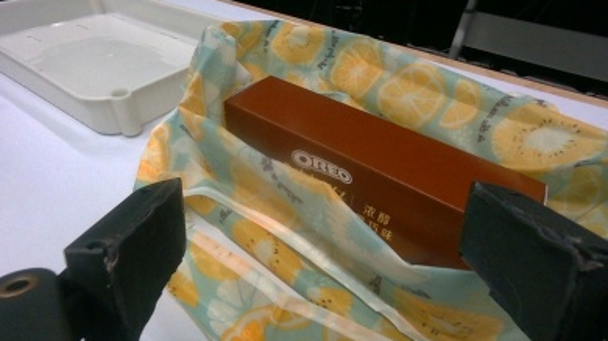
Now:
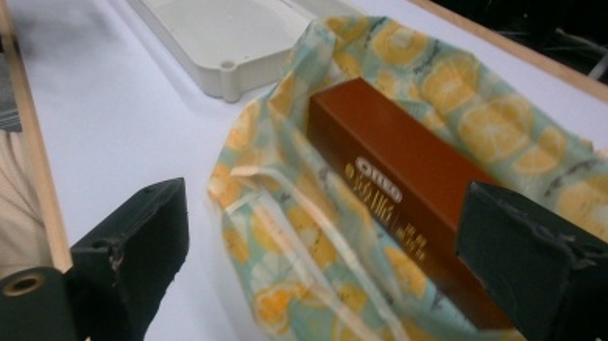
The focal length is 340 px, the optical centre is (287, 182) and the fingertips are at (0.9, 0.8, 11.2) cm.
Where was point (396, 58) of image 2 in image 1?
[298, 57]
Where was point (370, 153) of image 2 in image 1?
[308, 141]
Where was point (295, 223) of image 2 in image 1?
[244, 240]
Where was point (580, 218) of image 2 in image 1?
[516, 152]
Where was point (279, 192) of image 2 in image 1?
[216, 211]
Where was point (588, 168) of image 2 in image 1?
[506, 105]
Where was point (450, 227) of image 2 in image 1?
[418, 192]
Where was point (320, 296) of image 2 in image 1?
[299, 312]
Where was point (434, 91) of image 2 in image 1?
[343, 79]
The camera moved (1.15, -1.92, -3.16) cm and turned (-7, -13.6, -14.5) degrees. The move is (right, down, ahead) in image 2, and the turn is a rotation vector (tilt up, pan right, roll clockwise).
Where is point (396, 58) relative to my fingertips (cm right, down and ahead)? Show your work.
Match in image 1: (298, 57)
Lens distortion: small
With the camera's turn undone = (298, 57) rotated by (7, 13.6, 14.5) degrees = (424, 18)
Disparity in y = 18 - 58 = -40 px
Pixels from centre = 18 - 182 = -164 px
Depth = (focal length * move down - pixels from centre * move ahead) / disparity = (340 * (-1.92) - (-164) * (-3.16)) / (-40) = (-652.8 - 518.24) / (-40) = -1171.04 / (-40) = 29.3 cm
Right of the camera: about 9.5 cm
Down from the camera: about -10.8 cm
From the fingertips = (right, down, depth) - fingertips = (9.5, -10.8, 29.3) - (0.9, 0.8, 11.2) = (8.6, -11.6, 18.1) cm
If I closed now, would that point be between the fingertips? no
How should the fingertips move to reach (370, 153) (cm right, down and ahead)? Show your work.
Match in image 1: (308, 141)
Lens distortion: small
With the camera's turn undone = (308, 141) rotated by (7, 13.6, 14.5) degrees = (408, 113)
Disparity in y = 113 - 153 = -40 px
Pixels from centre = 113 - 182 = -69 px
Depth = (focal length * move down - pixels from centre * move ahead) / disparity = (340 * (-1.92) - (-69) * (-3.16)) / (-40) = (-652.8 - 218.04) / (-40) = -870.84 / (-40) = 21.8 cm
Right of the camera = (x - centre x) * depth / focal length = (370 - 287) * 21.8 / 340 = 5.3 cm
Down from the camera = (y - centre y) * depth / focal length = (153 - 182) * 21.8 / 340 = -1.9 cm
From the fingertips = (right, down, depth) - fingertips = (5.3, -1.9, 21.8) - (0.9, 0.8, 11.2) = (4.4, -2.7, 10.6) cm
If I closed now, would that point be between the fingertips? no
